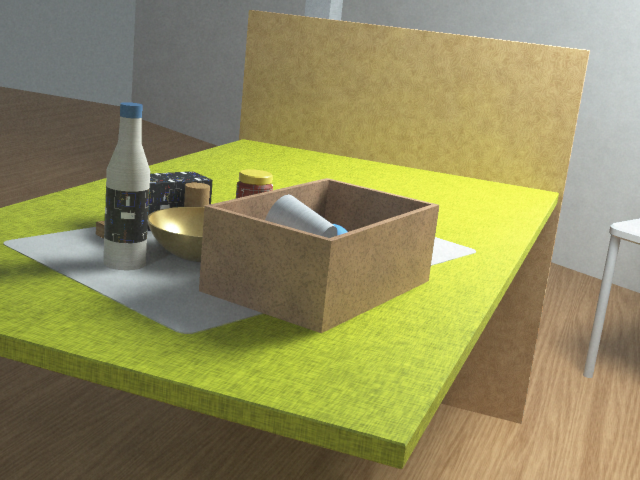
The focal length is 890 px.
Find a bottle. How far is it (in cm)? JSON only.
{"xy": [127, 195], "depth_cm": 122.7}
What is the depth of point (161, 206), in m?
1.455
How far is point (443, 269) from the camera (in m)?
1.423
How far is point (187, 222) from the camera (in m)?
1.415
